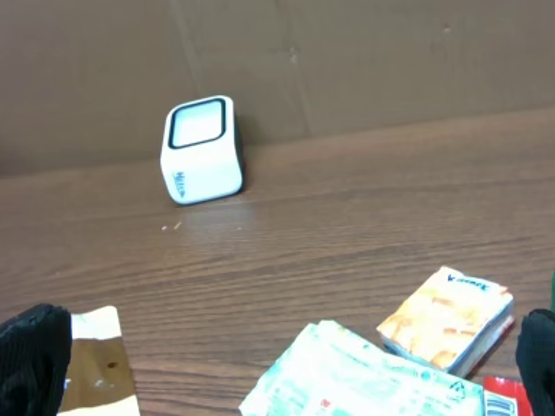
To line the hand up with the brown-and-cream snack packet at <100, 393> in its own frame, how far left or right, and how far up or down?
5.4 in left / 8.3 in down
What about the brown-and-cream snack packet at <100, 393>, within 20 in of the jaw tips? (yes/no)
yes
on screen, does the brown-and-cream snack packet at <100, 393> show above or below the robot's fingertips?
below
